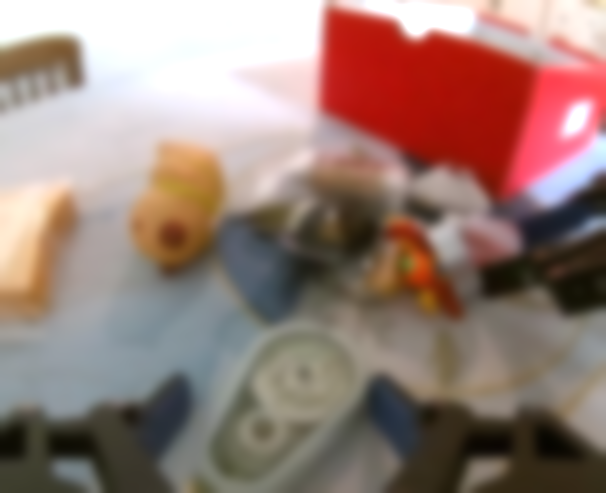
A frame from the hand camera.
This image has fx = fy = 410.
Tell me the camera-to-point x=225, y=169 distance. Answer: 29.5 centimeters or so.
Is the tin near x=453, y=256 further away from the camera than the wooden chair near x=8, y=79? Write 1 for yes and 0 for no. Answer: 0
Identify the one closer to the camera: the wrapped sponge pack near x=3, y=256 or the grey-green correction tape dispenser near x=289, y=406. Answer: the grey-green correction tape dispenser
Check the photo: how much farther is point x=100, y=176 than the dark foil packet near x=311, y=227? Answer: That's about 9.8 centimeters.
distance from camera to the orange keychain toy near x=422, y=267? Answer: Depth: 18.8 centimeters.
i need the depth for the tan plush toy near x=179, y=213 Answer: Maybe 19.5 centimeters.
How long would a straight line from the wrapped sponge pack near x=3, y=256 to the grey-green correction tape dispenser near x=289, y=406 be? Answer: Approximately 17.3 centimeters.
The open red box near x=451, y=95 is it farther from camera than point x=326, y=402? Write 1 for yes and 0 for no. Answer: 1
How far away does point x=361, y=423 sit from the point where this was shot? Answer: Estimated at 15.0 centimeters.
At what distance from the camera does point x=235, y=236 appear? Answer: Close to 22.8 centimeters.
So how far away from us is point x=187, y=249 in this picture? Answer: It's about 19.7 centimeters away.
